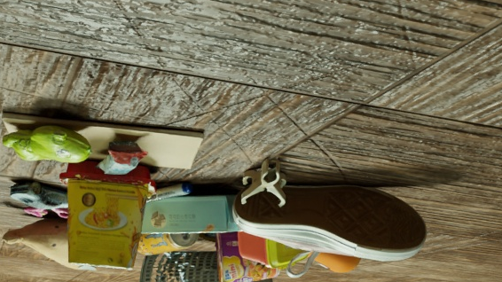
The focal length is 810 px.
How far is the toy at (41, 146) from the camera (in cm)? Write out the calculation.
Edge pixels: (2, 141), (90, 145)
Physical size ≈ 9.2 cm
Apparent size = √((90 - 2)² + (145 - 141)²) = 88 px
Depth = focal length × physical size / apparent size = 810 × 9.2 / 88 = 84.7 cm
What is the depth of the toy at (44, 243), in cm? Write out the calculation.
Edge pixels: (7, 231), (95, 268)
Physical size ≈ 16.8 cm
Apparent size = √((95 - 7)² + (268 - 231)²) = 95 px
Depth = focal length × physical size / apparent size = 810 × 16.8 / 95 = 143.2 cm
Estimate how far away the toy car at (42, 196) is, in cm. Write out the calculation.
Edge pixels: (9, 189), (67, 201)
Physical size ≈ 8.6 cm
Apparent size = √((67 - 9)² + (201 - 189)²) = 59 px
Depth = focal length × physical size / apparent size = 810 × 8.6 / 59 = 118.1 cm
